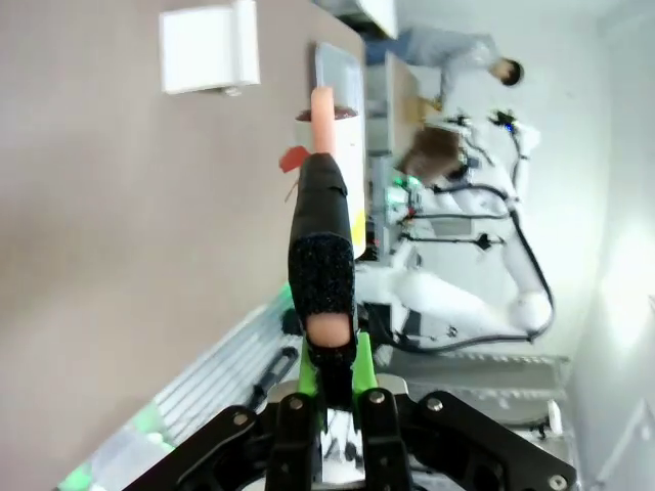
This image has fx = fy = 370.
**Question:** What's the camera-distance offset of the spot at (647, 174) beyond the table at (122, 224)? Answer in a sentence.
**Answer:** Subtracting the depth of the table at (122, 224) from that of the spot at (647, 174) gives 1.94 meters.

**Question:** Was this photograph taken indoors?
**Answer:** Yes, it was.

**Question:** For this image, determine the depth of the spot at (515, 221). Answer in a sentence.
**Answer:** In camera coordinates, the spot at (515, 221) has a depth of 1.03 meters.

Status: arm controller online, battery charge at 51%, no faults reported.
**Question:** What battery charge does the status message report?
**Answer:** The status message reports a battery charge of 51%.

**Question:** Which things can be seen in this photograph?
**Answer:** The photograph shows a brownish worktop, a white box-like object, a black object with orange-pink parts, a white robot arm, a person and black gripper parts with green tips.

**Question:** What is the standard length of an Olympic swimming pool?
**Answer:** 50 metres.

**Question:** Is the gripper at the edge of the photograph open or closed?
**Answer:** The gripper appears to be closed on a dark object.

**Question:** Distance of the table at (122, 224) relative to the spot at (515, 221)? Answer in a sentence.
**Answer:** The distance separating the spot at (515, 221) and the table at (122, 224) is roughly 1.04 meters.

